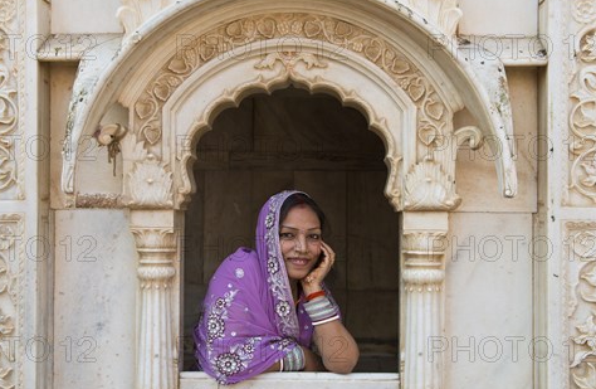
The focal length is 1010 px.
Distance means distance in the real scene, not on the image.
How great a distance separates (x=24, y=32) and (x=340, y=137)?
2.45 m

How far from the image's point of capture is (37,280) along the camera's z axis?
4458mm

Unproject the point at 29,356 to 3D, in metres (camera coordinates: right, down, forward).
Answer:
(-1.19, 0.72, 4.48)

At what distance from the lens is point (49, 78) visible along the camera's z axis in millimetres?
4579

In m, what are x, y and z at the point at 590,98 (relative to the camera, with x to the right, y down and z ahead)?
(1.26, -0.41, 4.34)

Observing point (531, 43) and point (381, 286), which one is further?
point (381, 286)

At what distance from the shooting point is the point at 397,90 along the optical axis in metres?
4.37

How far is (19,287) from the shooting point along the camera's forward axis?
447 cm

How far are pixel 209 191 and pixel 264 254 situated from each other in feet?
5.85

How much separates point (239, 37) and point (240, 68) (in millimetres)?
137

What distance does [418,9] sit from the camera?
14.1 ft

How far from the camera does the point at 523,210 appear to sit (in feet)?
14.8

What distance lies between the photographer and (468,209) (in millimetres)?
4501

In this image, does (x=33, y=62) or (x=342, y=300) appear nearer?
(x=33, y=62)

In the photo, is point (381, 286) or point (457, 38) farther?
point (381, 286)

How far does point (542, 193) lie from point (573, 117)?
0.36 meters

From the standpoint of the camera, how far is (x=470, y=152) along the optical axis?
4500 mm

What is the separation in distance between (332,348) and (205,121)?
3.77 feet

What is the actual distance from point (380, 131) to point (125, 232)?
4.05 ft

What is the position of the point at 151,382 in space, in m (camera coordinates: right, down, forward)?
(-0.64, 0.82, 4.42)

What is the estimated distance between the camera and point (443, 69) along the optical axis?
4.32 metres
